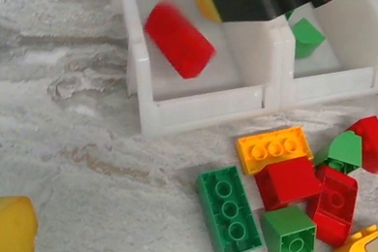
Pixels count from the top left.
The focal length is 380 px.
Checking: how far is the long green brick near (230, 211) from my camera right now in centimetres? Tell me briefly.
About 29.4 centimeters from the camera.
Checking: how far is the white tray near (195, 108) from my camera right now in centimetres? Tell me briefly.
About 30.2 centimeters from the camera.
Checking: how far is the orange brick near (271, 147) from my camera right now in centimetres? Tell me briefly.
About 33.7 centimeters from the camera.
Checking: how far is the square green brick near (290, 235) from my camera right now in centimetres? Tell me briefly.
About 28.8 centimeters from the camera.
